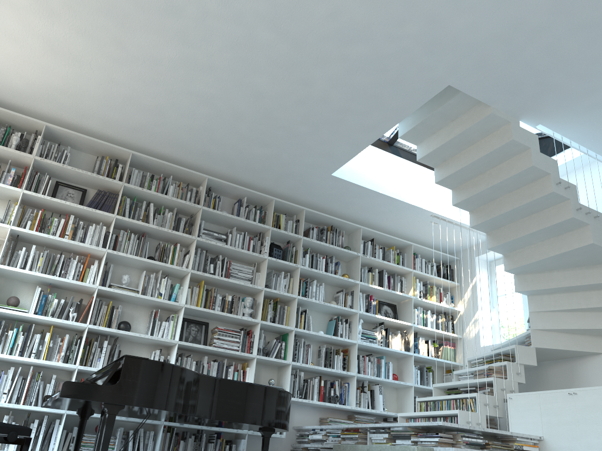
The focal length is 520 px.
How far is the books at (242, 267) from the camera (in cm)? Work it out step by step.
Edges: (230, 265), (253, 268)
Physical span ≈ 26.5 cm
Apparent span = sqrt((253 - 230)^2 + (268 - 265)^2) = 23 px
Depth = focal length * physical span / apparent span = 520 * 26.5 / 23 = 599.1 cm
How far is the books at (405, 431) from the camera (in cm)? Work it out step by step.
Edges: (390, 431), (424, 431)
Physical span ≈ 27.9 cm
Apparent span = 424 - 390 = 34 px
Depth = focal length * physical span / apparent span = 520 * 27.9 / 34 = 426.7 cm
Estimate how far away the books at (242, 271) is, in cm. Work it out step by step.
Edges: (230, 270), (252, 274)
Physical span ≈ 25.9 cm
Apparent span = sqrt((252 - 230)^2 + (274 - 270)^2) = 22 px
Depth = focal length * physical span / apparent span = 520 * 25.9 / 22 = 612.2 cm
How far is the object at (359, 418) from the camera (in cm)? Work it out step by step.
Edges: (347, 417), (375, 417)
Physical span ≈ 32.2 cm
Apparent span = 375 - 347 = 28 px
Depth = focal length * physical span / apparent span = 520 * 32.2 / 28 = 598.0 cm
